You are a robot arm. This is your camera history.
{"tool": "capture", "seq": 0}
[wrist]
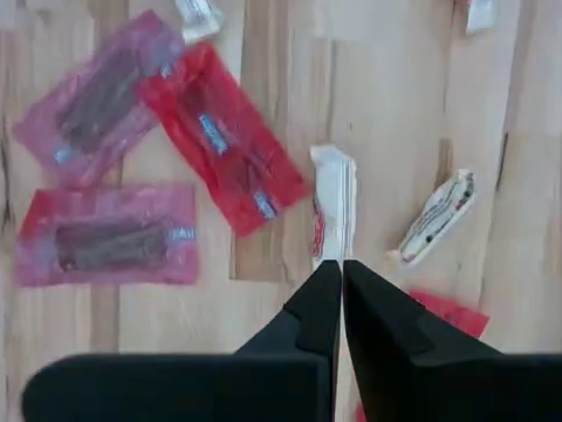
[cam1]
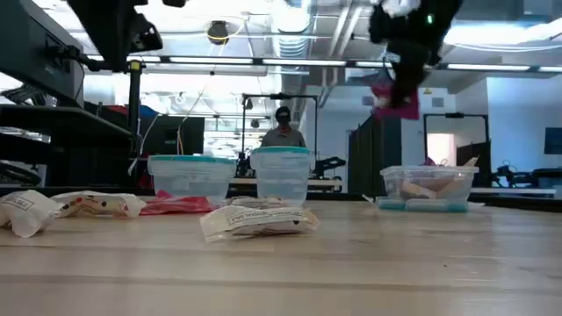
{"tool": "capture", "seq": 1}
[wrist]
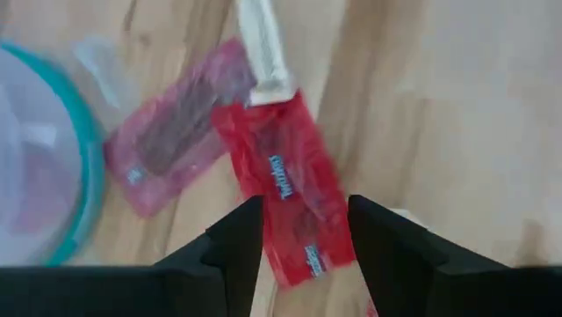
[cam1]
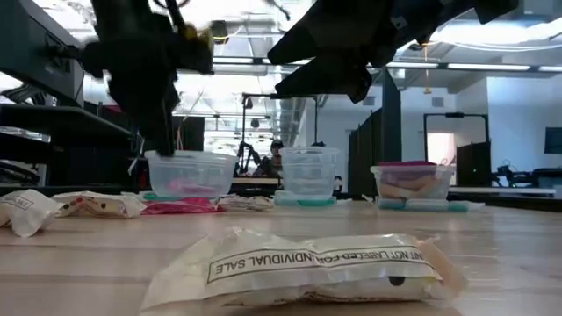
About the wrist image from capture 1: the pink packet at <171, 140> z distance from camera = 165 mm
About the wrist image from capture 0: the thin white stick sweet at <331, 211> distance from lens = 245 mm
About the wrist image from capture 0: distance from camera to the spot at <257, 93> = 245 mm
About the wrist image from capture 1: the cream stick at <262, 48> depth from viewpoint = 159 mm
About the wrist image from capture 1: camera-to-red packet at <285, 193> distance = 160 mm
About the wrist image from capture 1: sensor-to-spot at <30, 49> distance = 169 mm
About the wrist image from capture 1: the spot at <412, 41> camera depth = 160 mm
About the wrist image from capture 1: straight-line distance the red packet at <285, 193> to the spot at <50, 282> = 129 mm
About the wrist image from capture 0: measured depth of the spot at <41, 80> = 239 mm
